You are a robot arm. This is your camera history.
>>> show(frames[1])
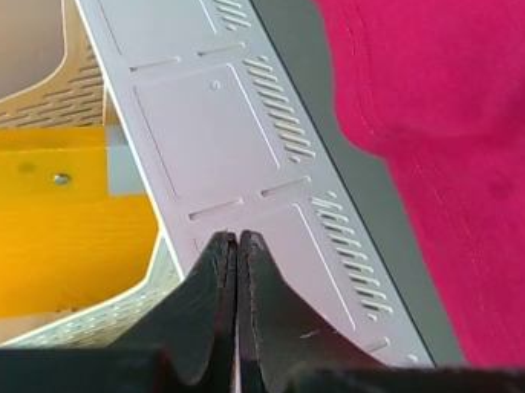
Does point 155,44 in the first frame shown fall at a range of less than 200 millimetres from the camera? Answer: nope
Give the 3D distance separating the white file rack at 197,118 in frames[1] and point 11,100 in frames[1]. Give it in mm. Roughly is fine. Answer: 189
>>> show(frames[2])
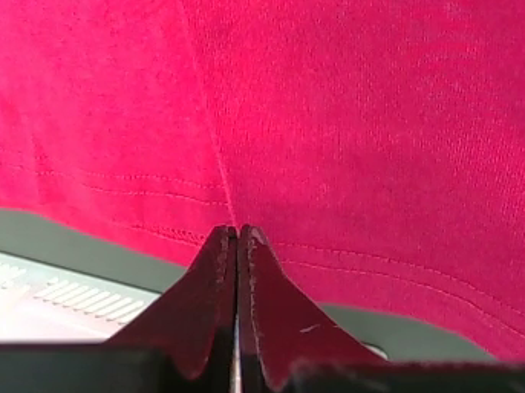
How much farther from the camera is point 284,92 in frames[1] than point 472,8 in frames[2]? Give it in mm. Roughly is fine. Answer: 182
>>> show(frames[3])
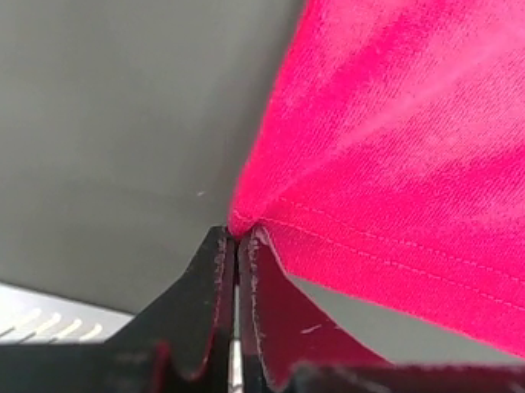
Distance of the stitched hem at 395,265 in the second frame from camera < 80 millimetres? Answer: nope
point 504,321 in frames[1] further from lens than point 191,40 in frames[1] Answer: nope
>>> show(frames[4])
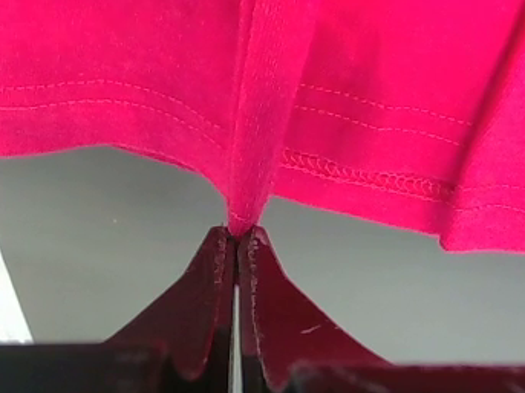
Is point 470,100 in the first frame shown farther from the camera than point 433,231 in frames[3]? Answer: yep
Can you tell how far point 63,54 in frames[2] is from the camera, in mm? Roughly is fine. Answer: 187
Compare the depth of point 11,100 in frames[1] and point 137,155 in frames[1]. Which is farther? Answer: point 11,100 in frames[1]
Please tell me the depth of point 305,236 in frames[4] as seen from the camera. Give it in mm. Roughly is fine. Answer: 189
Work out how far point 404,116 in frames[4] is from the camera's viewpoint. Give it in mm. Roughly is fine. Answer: 143
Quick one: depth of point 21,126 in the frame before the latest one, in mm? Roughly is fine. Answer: 143
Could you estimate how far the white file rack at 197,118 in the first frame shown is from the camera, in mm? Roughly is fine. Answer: 284
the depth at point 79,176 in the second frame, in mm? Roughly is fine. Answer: 218
